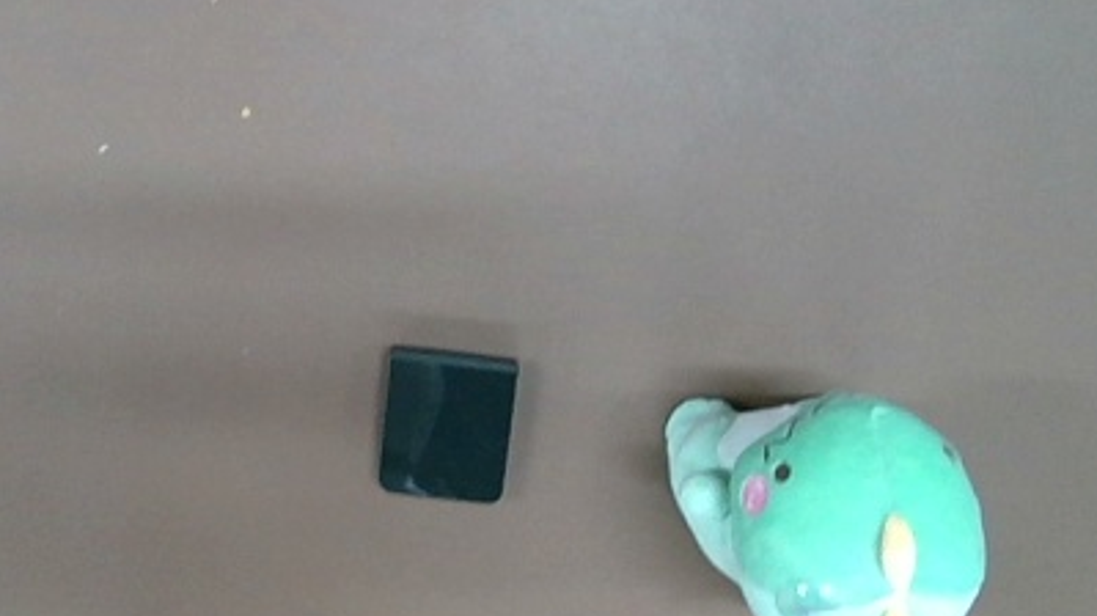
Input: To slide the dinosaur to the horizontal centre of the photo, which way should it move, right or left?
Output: Left
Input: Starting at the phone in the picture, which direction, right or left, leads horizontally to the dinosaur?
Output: Right
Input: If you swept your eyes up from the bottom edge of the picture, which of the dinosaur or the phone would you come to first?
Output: The dinosaur
